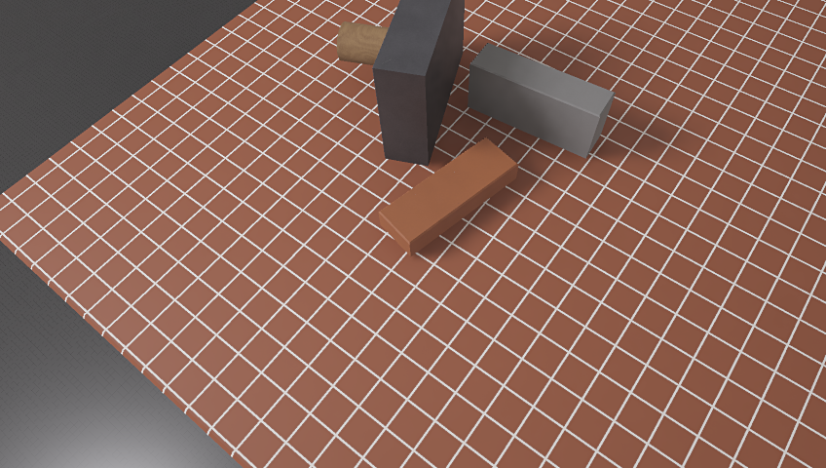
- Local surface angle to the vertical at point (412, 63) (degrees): 90
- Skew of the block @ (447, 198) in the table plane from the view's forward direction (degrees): 55
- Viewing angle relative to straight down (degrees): 31
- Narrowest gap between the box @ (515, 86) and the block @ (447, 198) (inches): 1
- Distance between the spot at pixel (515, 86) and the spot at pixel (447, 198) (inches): 3
